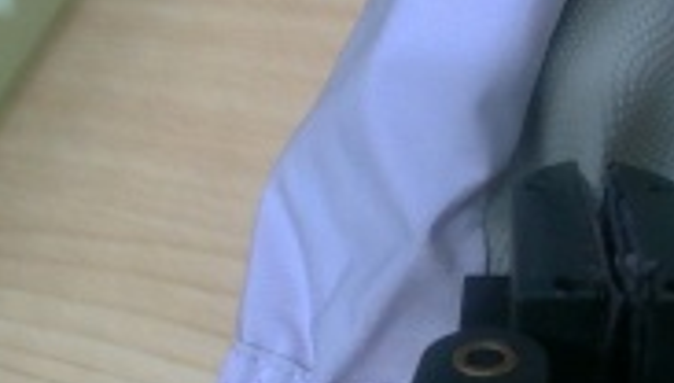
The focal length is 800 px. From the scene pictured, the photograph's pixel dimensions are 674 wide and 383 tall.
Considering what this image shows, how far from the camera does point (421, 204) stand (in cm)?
9.6

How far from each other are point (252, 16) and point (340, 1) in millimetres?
28

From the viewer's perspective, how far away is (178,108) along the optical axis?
0.23 meters

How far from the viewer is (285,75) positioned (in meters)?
0.22

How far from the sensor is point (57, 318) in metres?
0.21

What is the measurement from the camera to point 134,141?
0.769 feet

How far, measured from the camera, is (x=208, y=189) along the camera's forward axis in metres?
0.21

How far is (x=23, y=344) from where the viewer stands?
21.1cm

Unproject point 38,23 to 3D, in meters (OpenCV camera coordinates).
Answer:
(-0.089, -0.051, 0.270)

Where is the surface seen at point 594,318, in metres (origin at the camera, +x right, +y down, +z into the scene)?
(0.025, 0.012, 0.074)

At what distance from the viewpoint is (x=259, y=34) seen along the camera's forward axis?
9.32 inches

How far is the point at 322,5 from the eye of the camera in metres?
0.23

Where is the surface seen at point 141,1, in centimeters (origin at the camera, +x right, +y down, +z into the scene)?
(-5.9, -5.9, 26.8)
